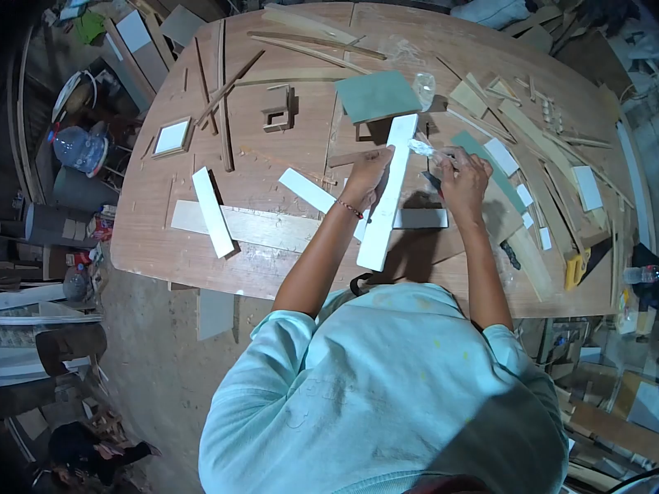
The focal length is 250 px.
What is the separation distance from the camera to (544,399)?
153 mm

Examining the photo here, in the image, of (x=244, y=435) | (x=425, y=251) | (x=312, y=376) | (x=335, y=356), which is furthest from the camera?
(x=425, y=251)

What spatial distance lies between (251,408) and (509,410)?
0.240 m

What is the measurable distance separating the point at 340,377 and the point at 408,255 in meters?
0.399

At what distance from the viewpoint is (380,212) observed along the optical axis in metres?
0.378

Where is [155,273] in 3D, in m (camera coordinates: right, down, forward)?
(-0.536, 0.075, 0.643)

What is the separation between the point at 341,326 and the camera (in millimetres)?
270

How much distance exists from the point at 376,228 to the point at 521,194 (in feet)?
1.671

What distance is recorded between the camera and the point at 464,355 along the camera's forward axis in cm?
23.5

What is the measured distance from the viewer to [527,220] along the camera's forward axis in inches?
21.19

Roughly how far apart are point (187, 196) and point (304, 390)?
660mm

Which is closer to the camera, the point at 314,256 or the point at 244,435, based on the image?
the point at 244,435

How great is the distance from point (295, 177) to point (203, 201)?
0.258 m

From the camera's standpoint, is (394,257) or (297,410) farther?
(394,257)

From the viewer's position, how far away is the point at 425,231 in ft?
1.875

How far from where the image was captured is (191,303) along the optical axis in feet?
4.710

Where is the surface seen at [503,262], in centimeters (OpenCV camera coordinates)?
(44.5, 3.7, 53.9)

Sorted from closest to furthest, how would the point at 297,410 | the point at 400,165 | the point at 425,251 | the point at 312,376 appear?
the point at 297,410 → the point at 312,376 → the point at 400,165 → the point at 425,251

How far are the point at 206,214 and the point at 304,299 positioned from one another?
42.0 cm

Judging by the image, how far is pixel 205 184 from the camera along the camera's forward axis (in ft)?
2.028

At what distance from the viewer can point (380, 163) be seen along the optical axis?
0.363m

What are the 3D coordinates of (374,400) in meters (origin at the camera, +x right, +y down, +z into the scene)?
(0.038, 0.137, 0.194)
